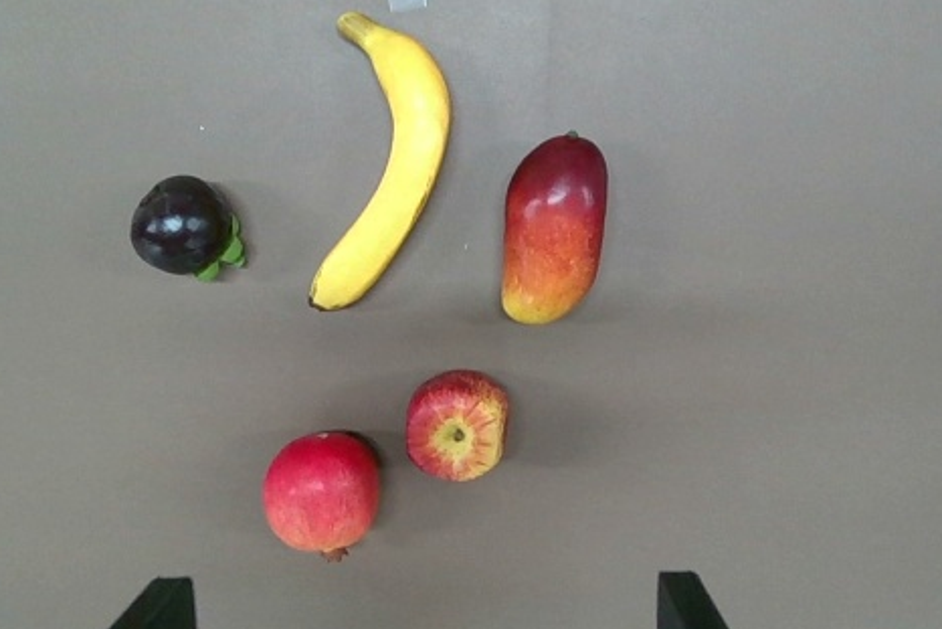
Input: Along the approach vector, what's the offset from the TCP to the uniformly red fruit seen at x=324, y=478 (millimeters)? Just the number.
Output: 332
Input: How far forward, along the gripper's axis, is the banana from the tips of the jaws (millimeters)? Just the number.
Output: 335
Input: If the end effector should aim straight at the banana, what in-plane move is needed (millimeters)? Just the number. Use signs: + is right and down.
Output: -31, -163
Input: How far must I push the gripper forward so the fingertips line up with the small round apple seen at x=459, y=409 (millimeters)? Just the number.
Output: 331
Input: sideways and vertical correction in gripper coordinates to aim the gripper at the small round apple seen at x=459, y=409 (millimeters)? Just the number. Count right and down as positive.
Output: -4, 39
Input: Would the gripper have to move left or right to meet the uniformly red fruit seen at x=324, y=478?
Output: left
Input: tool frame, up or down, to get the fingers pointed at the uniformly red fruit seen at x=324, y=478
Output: down
